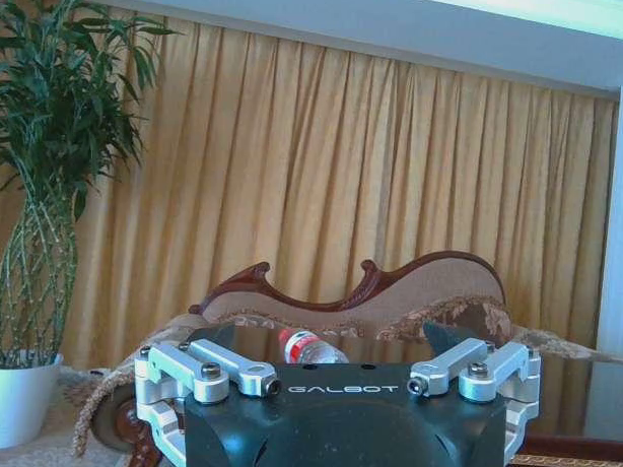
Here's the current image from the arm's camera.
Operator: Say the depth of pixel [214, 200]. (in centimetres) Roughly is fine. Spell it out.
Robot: Two hundred fifty-seven centimetres
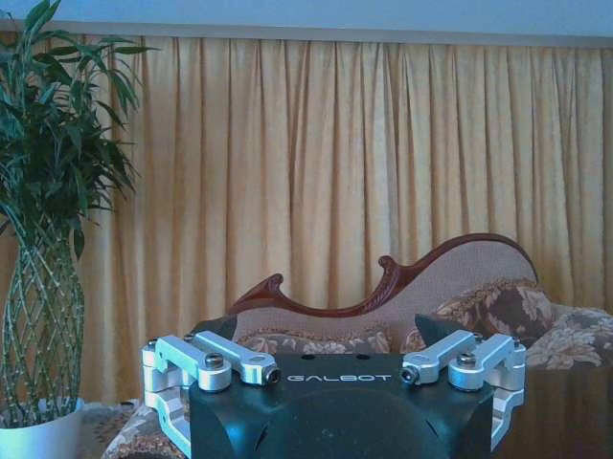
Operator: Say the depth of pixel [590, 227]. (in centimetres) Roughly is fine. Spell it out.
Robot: Two hundred sixty centimetres
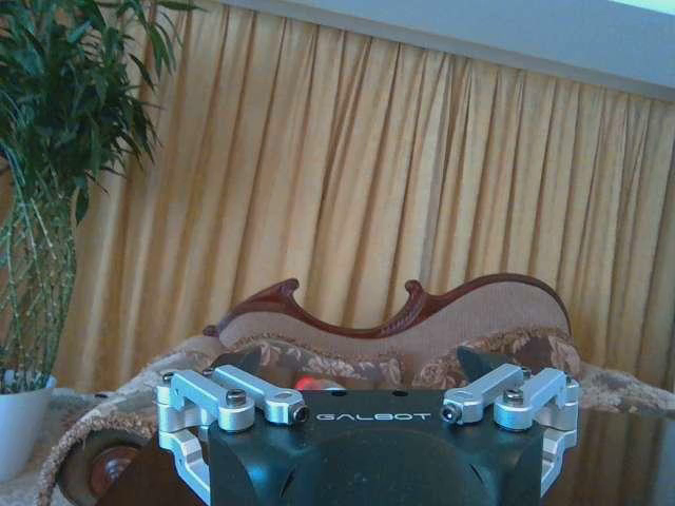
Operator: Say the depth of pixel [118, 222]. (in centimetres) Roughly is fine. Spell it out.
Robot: Two hundred twenty-seven centimetres
